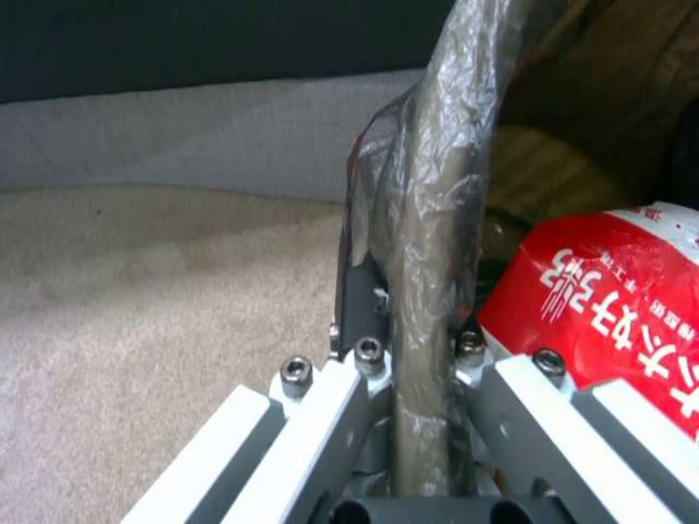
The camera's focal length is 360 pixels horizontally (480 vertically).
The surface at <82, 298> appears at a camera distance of 439 millimetres.
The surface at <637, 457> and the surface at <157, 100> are 546 millimetres apart.
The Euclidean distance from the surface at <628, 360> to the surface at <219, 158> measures 517 millimetres.
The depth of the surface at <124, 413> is 360 millimetres.
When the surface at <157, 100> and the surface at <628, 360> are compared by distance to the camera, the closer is the surface at <628, 360>.
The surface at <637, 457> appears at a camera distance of 72 millimetres.
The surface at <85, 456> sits 338 millimetres from the camera.
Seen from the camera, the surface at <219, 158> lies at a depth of 530 millimetres.
